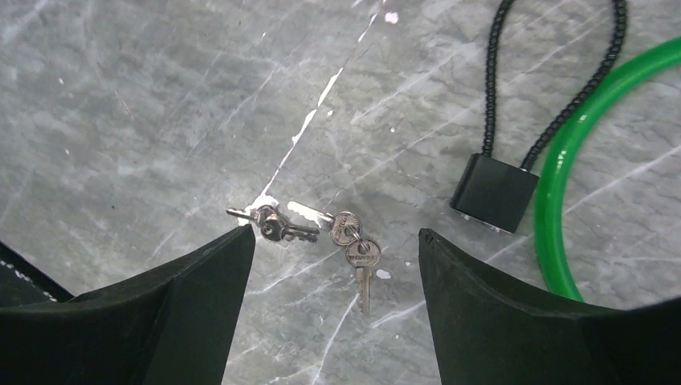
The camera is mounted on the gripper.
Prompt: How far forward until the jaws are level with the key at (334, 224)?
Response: In the gripper's forward direction, the gap from the tips to the key at (334, 224) measures 3.3 centimetres.

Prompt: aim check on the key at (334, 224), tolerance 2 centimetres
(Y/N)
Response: N

